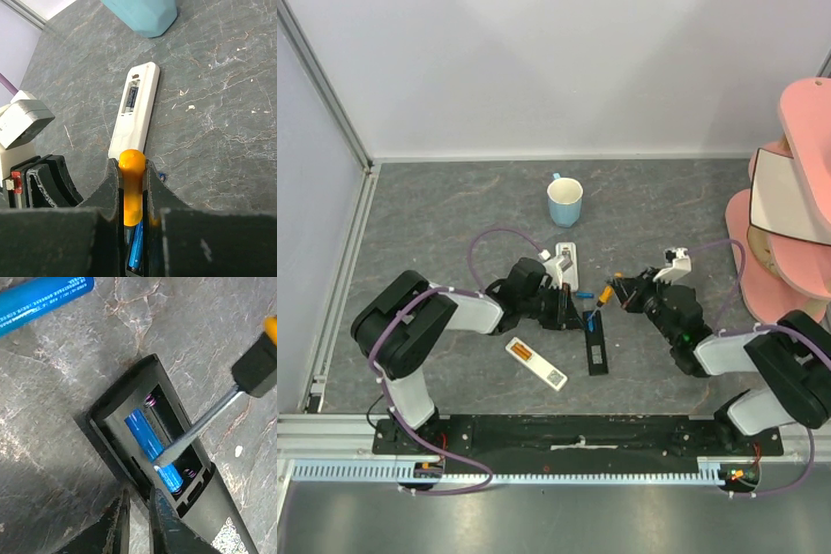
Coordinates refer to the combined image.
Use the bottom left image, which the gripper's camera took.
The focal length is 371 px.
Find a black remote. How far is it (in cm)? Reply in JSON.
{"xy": [212, 516], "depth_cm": 17.5}
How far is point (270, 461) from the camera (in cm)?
23.6
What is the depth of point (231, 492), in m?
0.21
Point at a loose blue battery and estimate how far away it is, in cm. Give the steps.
Location: (22, 299)
Edges: (16, 286), (30, 321)
Size in pixels = √((30 − 16)² + (321 − 286)²) = 38 px
Physical size ≈ 1.0 cm
Depth = focal length × physical size / size in pixels = 371 × 1.0 / 38 = 9.8 cm
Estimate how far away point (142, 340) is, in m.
0.15
